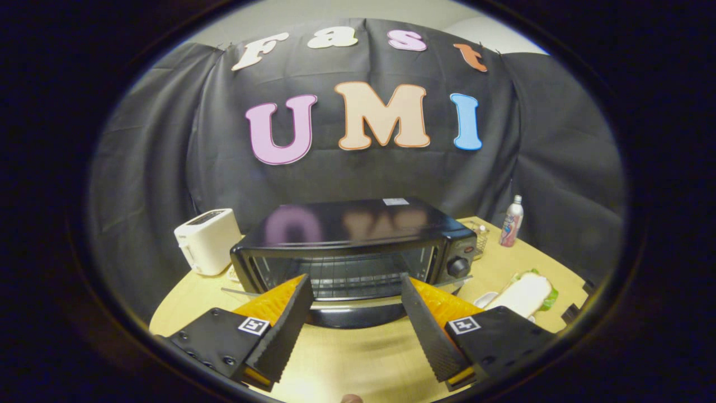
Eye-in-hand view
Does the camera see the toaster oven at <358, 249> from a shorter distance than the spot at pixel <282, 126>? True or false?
True
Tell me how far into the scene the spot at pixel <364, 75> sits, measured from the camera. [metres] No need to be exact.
0.53
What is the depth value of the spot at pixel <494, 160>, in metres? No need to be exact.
0.70
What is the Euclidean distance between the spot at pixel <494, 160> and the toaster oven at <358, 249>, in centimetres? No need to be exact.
88
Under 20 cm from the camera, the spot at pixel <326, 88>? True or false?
False
